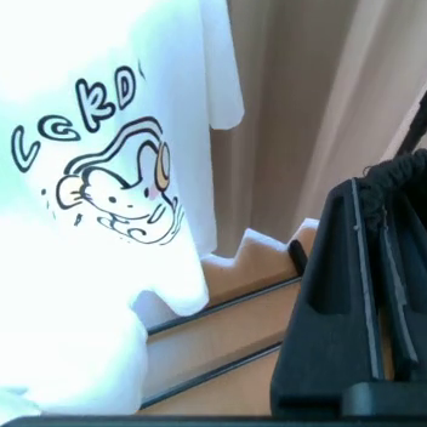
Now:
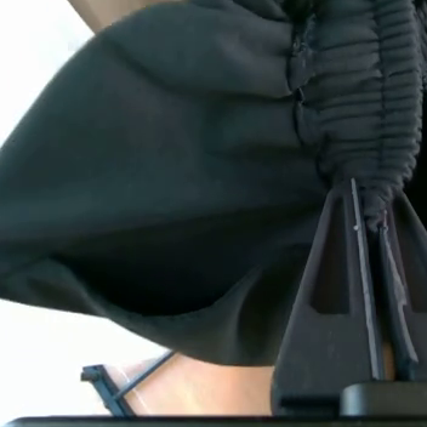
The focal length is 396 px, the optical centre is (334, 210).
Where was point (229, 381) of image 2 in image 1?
out of view
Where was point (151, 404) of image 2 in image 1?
out of view
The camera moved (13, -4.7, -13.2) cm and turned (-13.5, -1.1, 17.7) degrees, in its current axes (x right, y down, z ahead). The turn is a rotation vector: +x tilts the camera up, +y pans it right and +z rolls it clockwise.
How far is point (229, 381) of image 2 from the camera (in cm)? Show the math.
In image 1: out of view, so can't triangulate
Depth ~ 119.8 cm
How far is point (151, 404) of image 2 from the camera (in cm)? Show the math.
In image 1: out of view, so can't triangulate
Depth ~ 115.6 cm
